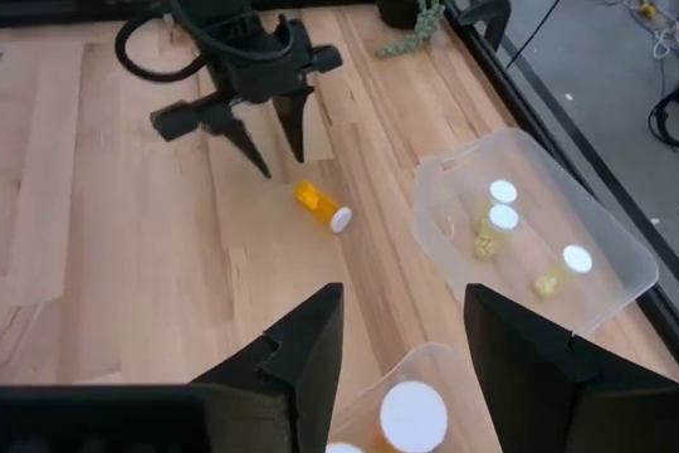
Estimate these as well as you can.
Operator: Suppose a depth sensor read the small amber bottle at column 332, row 214 as exactly as far away as the white cap at column 414, row 417, and the reading for the white cap at column 414, row 417 was accurate. Was the reading for the small amber bottle at column 332, row 214 too low or too high?
Robot: Too low
Operator: Which edge of the small amber bottle at column 332, row 214, left or right as the camera sees it, should a person grab to hold it at the end farthest from the gripper?
Robot: Left
Operator: Would the white cap at column 414, row 417 have a bigger row number than the small amber bottle at column 332, row 214 in an image array where row 0 is the top?
Robot: Yes
